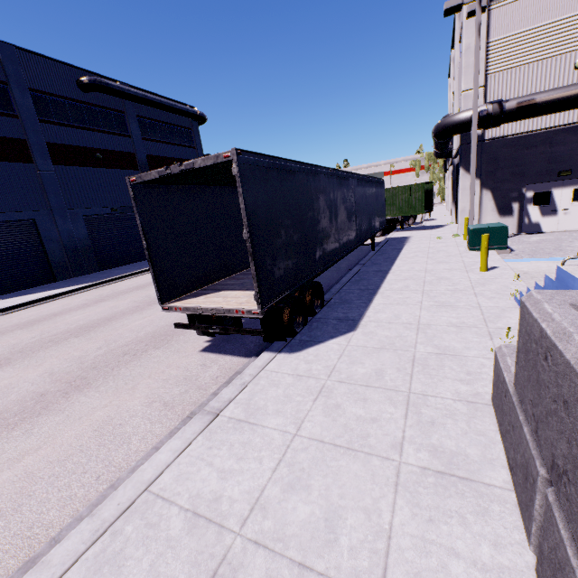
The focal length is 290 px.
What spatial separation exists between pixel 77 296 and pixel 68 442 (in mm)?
13899

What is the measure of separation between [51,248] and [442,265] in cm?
2438

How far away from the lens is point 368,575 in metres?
2.21

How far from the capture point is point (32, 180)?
19.2 meters

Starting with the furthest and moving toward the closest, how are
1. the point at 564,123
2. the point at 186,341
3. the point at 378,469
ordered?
the point at 564,123
the point at 186,341
the point at 378,469

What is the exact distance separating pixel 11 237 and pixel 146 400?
20909mm

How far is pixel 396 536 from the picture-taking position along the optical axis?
244 centimetres

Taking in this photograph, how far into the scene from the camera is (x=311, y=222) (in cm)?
735

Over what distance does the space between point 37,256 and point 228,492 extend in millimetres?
24014

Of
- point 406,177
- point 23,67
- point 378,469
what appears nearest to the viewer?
point 378,469

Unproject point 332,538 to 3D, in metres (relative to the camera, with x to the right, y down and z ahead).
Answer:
(0.38, 2.15, 2.48)

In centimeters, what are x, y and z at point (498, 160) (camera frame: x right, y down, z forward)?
(1111, -681, 1529)

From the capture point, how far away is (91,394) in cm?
578

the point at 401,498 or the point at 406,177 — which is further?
the point at 406,177

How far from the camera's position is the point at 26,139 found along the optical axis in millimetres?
18953

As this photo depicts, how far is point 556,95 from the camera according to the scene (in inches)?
496

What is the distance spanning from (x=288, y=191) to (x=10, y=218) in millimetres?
21478

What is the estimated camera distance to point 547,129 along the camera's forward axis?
14148 millimetres

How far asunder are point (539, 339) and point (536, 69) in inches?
739

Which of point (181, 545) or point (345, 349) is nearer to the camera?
point (181, 545)

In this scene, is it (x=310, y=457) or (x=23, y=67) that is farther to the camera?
(x=23, y=67)

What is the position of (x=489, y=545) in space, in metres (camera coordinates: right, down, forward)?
(1.60, 2.03, 2.30)

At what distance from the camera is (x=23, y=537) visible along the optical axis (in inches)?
123
